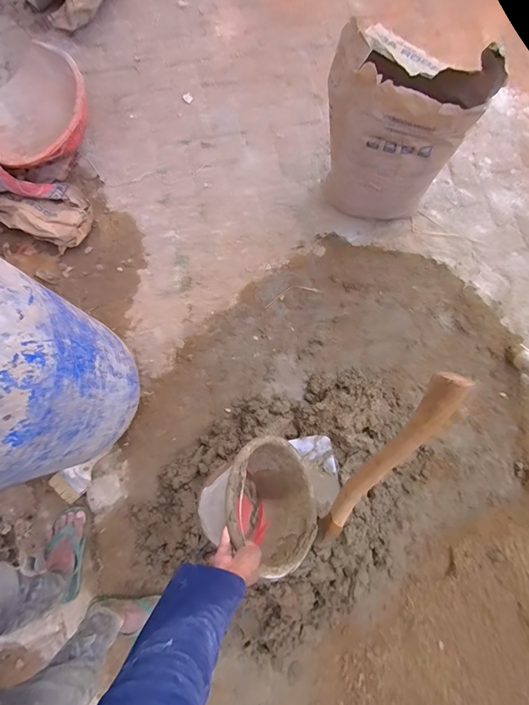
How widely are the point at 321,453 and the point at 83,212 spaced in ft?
3.472

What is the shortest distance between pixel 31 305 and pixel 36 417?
16.4 cm

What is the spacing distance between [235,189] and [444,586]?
1.460 m

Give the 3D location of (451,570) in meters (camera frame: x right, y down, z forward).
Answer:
(0.579, 0.678, 1.156)

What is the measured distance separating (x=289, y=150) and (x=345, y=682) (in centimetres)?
172.6

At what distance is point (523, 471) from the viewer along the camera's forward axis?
1.277 metres

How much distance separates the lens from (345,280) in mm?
1306

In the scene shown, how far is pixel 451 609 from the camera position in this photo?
3.654ft

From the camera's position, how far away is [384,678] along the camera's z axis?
108.4cm

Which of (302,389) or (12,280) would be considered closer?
(12,280)

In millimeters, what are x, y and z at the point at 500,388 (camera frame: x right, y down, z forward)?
(823, 125, 1299)

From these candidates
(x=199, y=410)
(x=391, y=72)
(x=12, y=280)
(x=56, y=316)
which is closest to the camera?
(x=12, y=280)

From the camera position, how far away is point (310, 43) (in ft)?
4.510

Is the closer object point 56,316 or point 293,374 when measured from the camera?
point 56,316

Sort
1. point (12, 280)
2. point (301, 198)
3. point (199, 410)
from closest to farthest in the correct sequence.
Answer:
point (12, 280), point (199, 410), point (301, 198)

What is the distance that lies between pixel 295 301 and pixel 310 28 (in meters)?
1.037

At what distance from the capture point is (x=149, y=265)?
1.239 m

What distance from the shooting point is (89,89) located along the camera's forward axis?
128.2 cm

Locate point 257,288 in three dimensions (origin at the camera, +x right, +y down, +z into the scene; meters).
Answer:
(-0.024, -0.220, 1.274)

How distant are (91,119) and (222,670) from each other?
1815mm

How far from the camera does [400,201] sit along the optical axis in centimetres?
116.7

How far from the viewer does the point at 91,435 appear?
0.776 m

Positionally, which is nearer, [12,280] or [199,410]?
[12,280]
